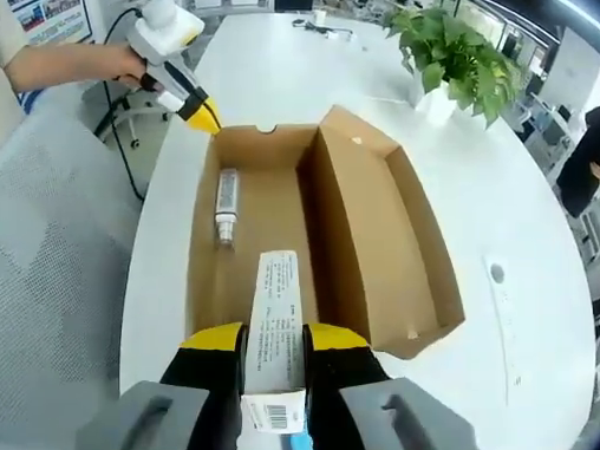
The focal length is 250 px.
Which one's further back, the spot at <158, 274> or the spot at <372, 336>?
spot at <158, 274>
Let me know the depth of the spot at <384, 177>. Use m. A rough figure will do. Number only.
0.38
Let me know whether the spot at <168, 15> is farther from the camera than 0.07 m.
Yes.
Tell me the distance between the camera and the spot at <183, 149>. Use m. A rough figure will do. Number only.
0.41
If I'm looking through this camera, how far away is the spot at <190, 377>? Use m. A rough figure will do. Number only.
0.06
